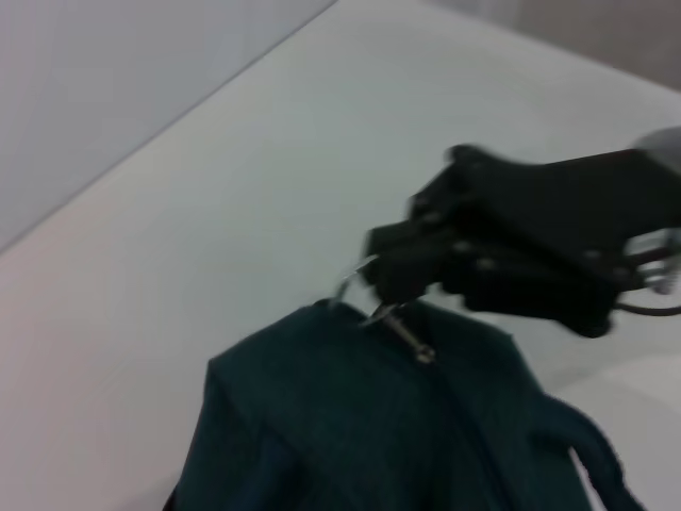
Operator: How far away does the surface at (123, 224) sit from the point where this was shot? No need to be exact. Answer in a sentence.
Robot: The surface at (123, 224) lies at roughly 47 cm from the camera.
Operator: How far away does the surface at (35, 85) sit from the point where this was shot? No need to be exact. Answer in a sentence.
Robot: The surface at (35, 85) lies at roughly 40 cm from the camera.
Operator: How far away does the surface at (163, 452) sit from the point where this was shot? No need to be exact. Answer in a sentence.
Robot: The surface at (163, 452) lies at roughly 36 cm from the camera.
Operator: How far away does the surface at (79, 446) sit from the point where this was shot? No need to be exact. Answer in a sentence.
Robot: The surface at (79, 446) lies at roughly 36 cm from the camera.
